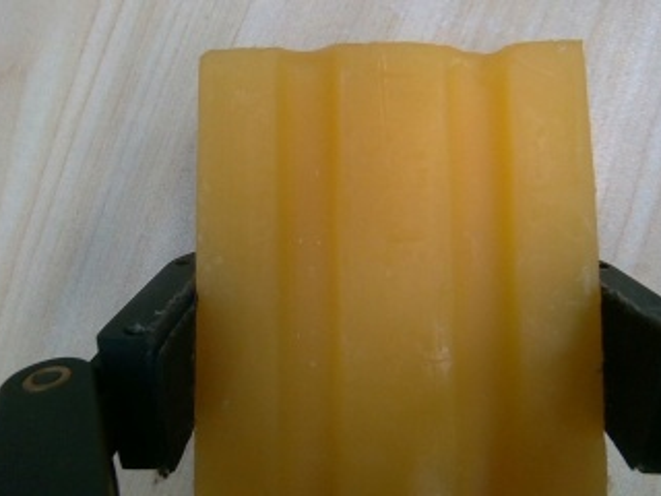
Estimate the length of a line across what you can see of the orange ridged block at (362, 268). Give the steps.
Physical span ≈ 6.6 cm
Endpoints: (199, 268), (595, 268)
Apparent span = 595 - 199 = 396 px
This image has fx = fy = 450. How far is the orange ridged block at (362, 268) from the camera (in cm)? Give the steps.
Distance from the camera = focal length · physical span / apparent span = 450 · 6.6 / 396 = 7.5 cm
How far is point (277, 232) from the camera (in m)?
0.074
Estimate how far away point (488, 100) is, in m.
0.075
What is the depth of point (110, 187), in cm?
11.3
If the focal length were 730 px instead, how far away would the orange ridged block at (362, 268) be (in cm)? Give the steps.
Distance from the camera = focal length · physical span / apparent span = 730 · 6.6 / 396 = 12.2 cm
